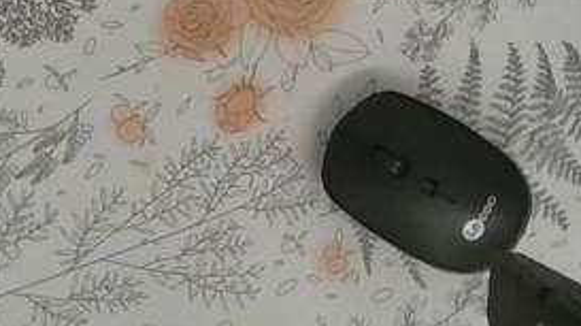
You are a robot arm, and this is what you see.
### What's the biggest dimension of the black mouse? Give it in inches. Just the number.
3.6

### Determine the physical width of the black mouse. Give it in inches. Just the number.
2.2

